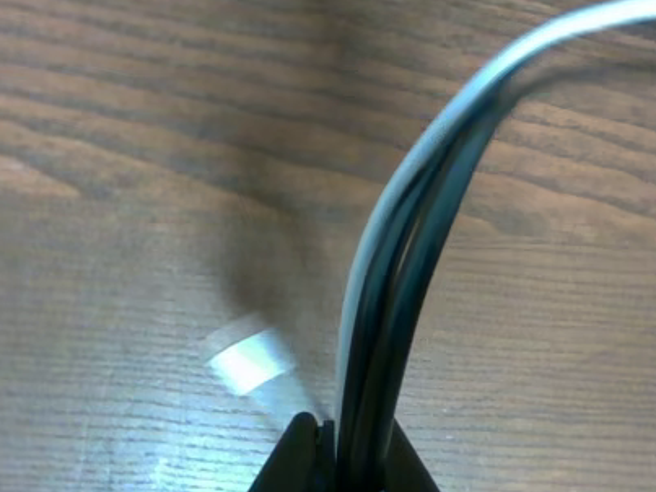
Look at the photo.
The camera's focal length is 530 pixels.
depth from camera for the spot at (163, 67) around 20.5 centimetres
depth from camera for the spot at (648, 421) around 21.7 centimetres
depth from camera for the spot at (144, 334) around 19.9 centimetres
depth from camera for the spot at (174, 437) around 19.9 centimetres
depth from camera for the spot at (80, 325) around 19.8 centimetres
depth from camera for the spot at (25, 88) around 20.0 centimetres
